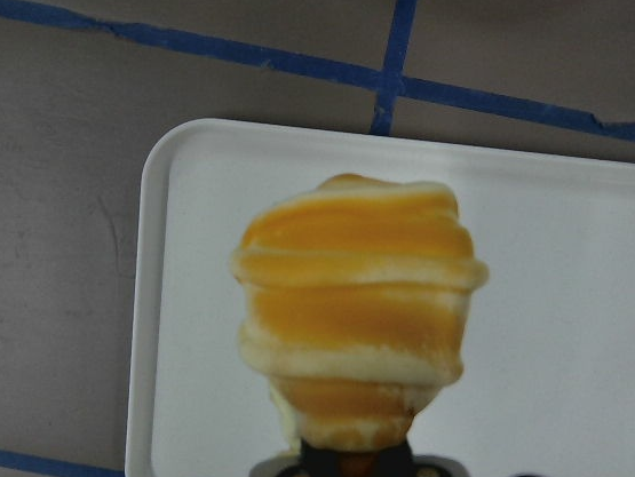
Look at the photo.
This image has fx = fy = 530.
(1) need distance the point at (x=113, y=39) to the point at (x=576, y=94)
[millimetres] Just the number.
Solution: 230
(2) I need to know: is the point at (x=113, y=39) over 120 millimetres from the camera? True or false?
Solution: True
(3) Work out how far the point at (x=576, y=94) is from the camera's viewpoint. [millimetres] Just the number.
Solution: 268
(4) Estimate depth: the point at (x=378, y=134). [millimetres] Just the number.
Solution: 269
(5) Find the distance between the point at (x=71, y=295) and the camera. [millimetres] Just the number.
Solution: 277
